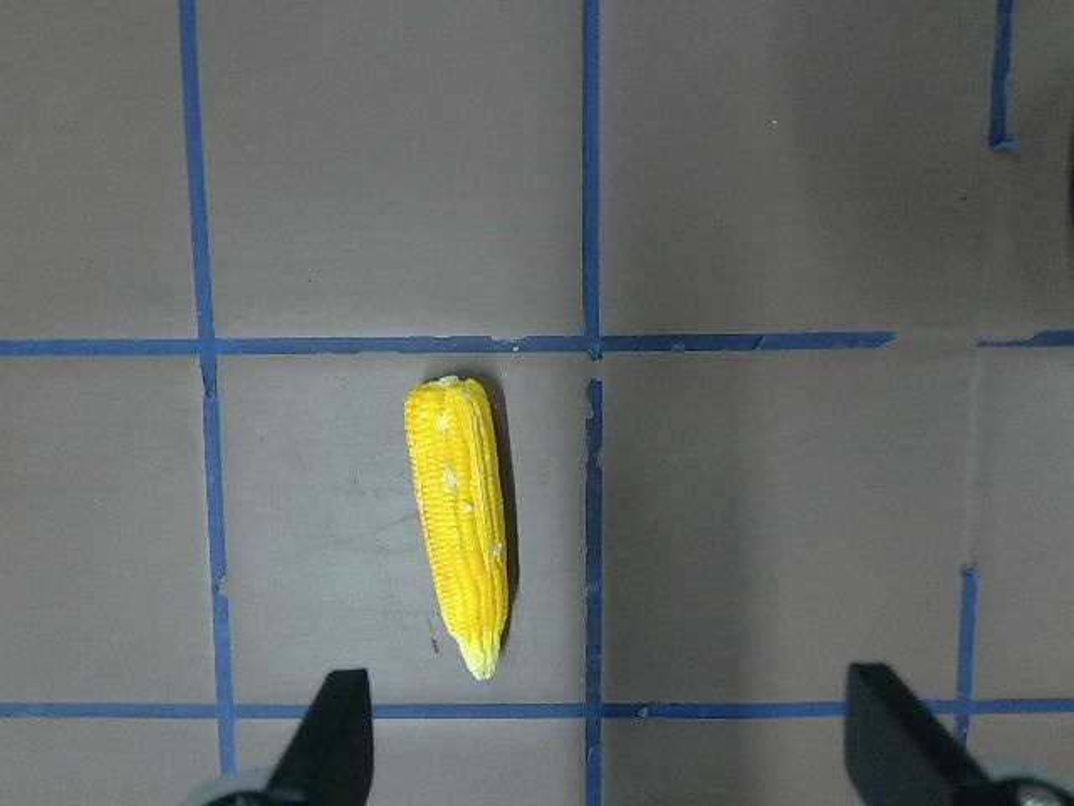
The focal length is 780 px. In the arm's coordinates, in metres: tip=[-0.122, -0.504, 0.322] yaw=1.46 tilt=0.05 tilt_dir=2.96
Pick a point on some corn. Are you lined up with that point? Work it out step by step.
Corn: pixel (448, 412)
Where the gripper would land: (564, 462)
Gap right in the picture ≈ -0.065 m
Gap up in the picture ≈ 0.036 m
Picture right, in the arm's axes = (cos(yaw), sin(yaw)) = (cos(1.46), sin(1.46)) = (0.111, 0.994)
Picture up, in the arm's axes = (-sin(yaw), cos(yaw)) = (-0.994, 0.111)
Move = gap right · picture right + gap up · picture up = -0.065 · (0.111, 0.994) + 0.036 · (-0.994, 0.111) = (-0.043, -0.061) m
Goal = tip + move = (-0.122, -0.504) + (-0.043, -0.061) = (-0.165, -0.565) m
Distance to move = √((-0.043)² + (-0.061)²) = 0.075 m
Lined up (within 0.02 m)? 0.075 ≥ 0.02, so no
